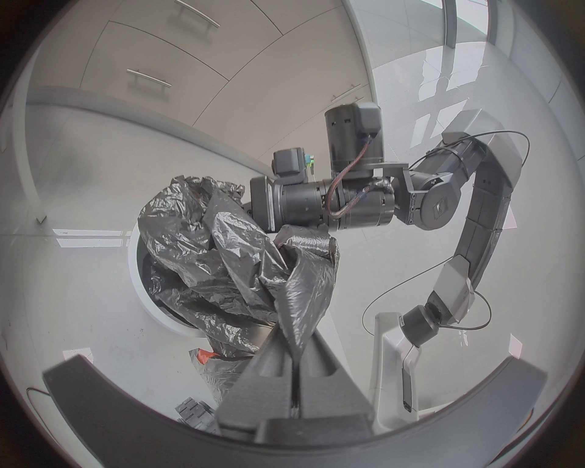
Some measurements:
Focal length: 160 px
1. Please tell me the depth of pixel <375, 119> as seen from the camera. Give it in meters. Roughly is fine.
0.10 m.
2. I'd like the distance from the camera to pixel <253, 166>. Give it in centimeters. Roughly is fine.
91 cm.
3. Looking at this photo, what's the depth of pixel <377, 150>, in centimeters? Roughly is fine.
12 cm.
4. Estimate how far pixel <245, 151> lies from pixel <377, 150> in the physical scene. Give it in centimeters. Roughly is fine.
73 cm.
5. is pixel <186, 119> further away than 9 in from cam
Yes.
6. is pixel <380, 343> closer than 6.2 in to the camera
No.
